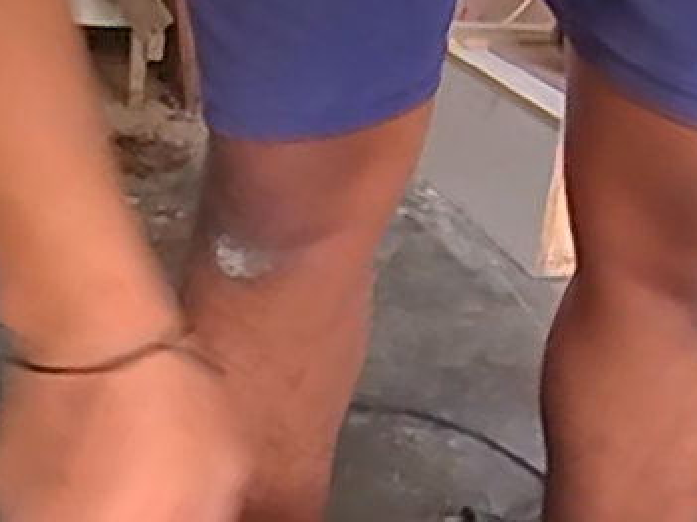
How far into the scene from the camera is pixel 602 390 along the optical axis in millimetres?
628

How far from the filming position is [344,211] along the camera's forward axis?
0.587 metres

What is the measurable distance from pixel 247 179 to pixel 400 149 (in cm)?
8.4

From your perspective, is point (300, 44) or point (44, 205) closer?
point (44, 205)

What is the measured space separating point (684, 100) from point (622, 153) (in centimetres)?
4.5

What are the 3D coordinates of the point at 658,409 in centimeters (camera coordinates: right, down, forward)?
(16.2, 7.7, 61.5)

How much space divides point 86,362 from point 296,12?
21.6 centimetres

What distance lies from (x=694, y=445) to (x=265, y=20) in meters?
0.321

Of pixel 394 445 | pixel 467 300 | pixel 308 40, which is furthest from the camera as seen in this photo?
pixel 467 300

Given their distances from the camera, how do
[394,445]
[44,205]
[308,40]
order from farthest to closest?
[394,445] > [308,40] > [44,205]

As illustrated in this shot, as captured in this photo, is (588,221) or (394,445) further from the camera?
(394,445)

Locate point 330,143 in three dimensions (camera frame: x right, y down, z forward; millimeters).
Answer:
(-9, -59, 567)

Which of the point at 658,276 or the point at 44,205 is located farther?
the point at 658,276

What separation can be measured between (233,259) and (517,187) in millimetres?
1045

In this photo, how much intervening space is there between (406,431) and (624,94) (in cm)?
71.4

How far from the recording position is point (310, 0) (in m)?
0.515

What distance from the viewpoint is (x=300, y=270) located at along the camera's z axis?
600 millimetres

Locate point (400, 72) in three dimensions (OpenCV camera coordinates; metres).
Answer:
(0.025, -0.094, 0.561)

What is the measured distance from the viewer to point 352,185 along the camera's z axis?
1.921ft

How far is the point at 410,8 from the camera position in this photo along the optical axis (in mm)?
551

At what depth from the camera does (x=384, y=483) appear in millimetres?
1135

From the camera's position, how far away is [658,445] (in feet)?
2.052

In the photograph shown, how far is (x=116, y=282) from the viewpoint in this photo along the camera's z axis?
0.371 meters
